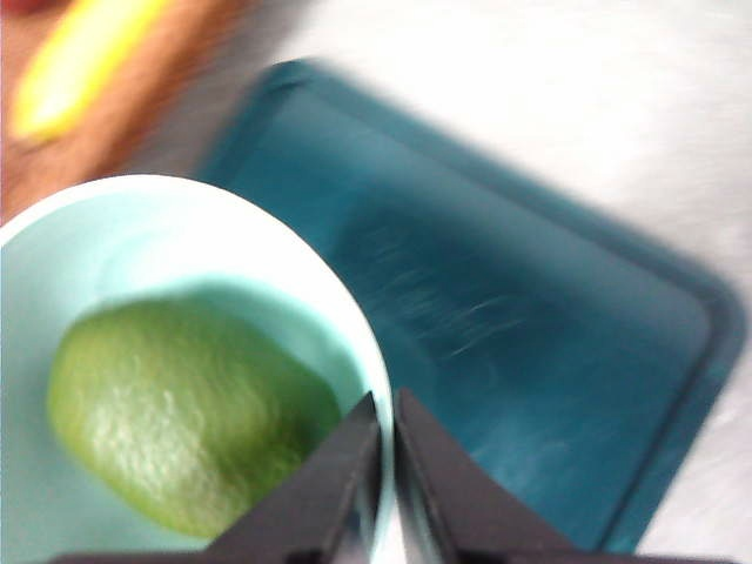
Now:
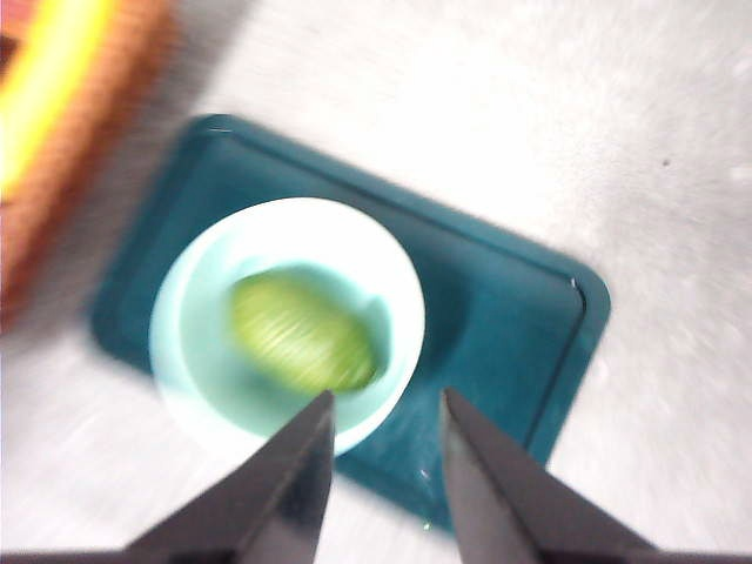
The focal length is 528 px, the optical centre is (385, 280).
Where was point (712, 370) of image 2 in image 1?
out of view
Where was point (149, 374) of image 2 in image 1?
hidden
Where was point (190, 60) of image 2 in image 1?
out of view
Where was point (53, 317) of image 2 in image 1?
hidden
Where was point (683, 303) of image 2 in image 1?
out of view
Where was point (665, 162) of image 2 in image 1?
out of view
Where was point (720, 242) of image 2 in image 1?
out of view
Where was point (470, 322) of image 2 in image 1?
[579, 332]
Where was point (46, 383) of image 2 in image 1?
hidden
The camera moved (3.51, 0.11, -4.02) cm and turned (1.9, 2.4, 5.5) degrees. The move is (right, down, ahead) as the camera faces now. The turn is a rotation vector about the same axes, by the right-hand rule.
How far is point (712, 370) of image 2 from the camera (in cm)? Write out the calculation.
Match in image 1: out of view, so can't triangulate
Depth ≈ 27.5 cm
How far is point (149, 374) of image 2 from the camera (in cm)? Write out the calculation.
Match in image 1: hidden, so can't triangulate
Depth ≈ 30.0 cm
